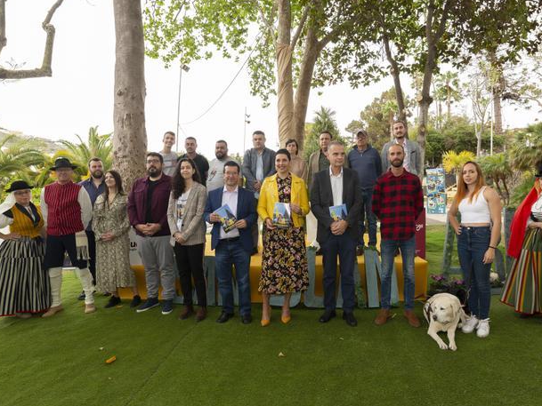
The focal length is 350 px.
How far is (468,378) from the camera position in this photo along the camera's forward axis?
264 centimetres

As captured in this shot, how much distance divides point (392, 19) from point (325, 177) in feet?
14.5

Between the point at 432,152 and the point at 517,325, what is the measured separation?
102ft

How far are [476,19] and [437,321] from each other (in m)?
5.24

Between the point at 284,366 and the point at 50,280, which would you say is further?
the point at 50,280

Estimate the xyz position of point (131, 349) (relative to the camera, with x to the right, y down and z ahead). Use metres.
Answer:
(-1.35, 1.44, 3.63)

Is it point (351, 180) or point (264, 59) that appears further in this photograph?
point (264, 59)

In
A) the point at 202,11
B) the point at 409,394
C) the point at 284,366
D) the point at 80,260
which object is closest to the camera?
the point at 409,394

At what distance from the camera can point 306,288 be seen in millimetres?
3960

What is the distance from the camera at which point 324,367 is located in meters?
3.00

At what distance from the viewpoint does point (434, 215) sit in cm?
1574

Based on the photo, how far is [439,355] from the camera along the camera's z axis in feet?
9.92

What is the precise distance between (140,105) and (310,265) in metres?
3.68

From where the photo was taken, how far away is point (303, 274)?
3949 millimetres

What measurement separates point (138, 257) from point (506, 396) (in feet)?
15.0

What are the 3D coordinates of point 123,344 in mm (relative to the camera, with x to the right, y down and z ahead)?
(-1480, 1437, 3780)

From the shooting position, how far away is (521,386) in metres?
2.49

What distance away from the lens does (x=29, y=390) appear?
3063 millimetres

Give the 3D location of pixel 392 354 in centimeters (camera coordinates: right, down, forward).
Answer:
(111, 138, 312)

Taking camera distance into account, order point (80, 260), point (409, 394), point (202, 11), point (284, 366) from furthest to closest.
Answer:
point (202, 11)
point (80, 260)
point (284, 366)
point (409, 394)

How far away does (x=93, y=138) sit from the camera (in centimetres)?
2023

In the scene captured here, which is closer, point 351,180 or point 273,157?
point 351,180

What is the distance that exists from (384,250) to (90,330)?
11.2 ft
